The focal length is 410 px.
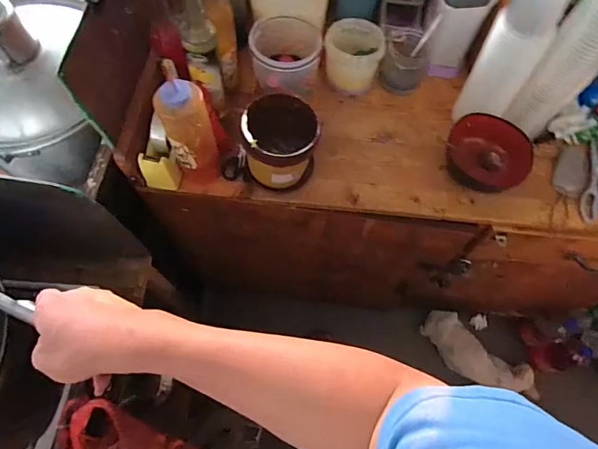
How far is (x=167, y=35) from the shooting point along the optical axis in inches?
26.93

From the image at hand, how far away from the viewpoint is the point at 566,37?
613mm

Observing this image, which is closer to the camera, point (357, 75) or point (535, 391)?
point (357, 75)

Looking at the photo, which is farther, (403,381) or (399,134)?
(399,134)

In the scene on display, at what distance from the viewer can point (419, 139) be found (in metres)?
0.81

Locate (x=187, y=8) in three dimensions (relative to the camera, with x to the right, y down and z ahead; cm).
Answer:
(-16.7, -32.5, 61.2)

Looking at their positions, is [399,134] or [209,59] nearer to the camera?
[209,59]

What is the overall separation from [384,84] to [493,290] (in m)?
0.91

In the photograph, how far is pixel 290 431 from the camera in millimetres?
347

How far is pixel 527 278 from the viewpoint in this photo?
3.498 feet

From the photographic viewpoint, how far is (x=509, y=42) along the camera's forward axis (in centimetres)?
63.3

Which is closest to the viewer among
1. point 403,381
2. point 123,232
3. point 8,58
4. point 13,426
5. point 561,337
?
point 403,381

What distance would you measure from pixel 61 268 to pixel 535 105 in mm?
949

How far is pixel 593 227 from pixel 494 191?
192 mm

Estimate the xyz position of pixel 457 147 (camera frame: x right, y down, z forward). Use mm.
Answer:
(313, -152, 785)

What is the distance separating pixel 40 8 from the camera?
0.67 m

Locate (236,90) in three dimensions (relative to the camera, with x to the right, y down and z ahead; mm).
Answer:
(-132, -288, 878)

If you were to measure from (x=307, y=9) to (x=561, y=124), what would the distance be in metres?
0.56

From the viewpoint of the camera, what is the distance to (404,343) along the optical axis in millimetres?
1437

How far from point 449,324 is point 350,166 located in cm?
89.3

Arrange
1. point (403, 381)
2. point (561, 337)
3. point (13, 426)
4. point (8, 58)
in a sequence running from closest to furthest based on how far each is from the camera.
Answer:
1. point (403, 381)
2. point (8, 58)
3. point (13, 426)
4. point (561, 337)

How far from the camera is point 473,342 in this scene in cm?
139.5

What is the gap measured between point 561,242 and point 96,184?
0.85 m
